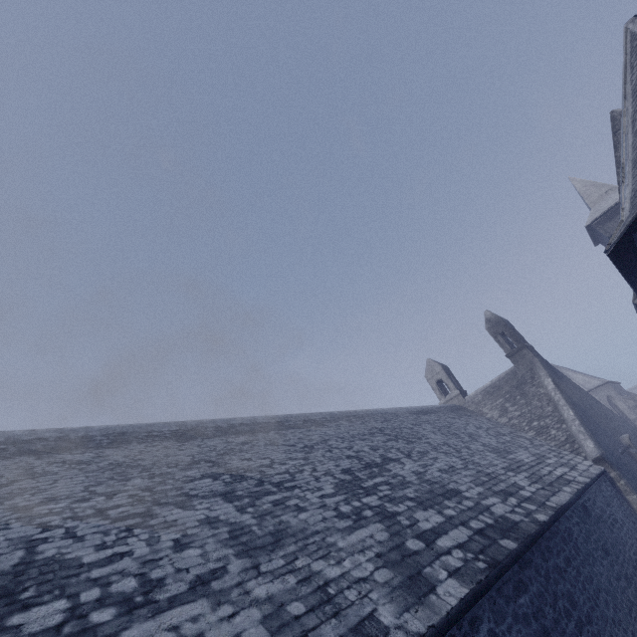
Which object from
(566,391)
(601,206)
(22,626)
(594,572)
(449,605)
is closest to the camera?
(22,626)

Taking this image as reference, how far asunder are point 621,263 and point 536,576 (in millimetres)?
8101

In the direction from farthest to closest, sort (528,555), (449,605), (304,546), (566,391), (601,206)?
(601,206) > (566,391) > (528,555) > (304,546) > (449,605)

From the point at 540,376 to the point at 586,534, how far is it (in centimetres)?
1175

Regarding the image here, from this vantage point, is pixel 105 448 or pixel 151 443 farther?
pixel 151 443

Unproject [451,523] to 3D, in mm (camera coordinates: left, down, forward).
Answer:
(-2733, 4207, 6551)

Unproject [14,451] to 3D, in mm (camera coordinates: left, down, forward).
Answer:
(7179, 3137, 7520)

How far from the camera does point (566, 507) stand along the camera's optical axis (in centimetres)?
830

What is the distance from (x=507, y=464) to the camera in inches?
432

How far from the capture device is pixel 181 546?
16.0 ft

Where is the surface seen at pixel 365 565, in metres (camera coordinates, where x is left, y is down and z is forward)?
(-0.73, 3.82, 4.92)

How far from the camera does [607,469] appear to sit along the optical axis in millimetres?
12211

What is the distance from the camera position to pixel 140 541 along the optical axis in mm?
4871

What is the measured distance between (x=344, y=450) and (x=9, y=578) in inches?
318

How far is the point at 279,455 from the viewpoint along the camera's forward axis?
30.7ft

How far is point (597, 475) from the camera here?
11.3m

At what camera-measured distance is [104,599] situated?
376 cm

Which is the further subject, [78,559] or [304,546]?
[304,546]

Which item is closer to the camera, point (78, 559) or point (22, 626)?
point (22, 626)

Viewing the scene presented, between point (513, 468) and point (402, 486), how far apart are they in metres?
5.16

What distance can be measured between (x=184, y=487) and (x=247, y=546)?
246cm

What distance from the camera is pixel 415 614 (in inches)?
162

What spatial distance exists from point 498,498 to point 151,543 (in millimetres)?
7899
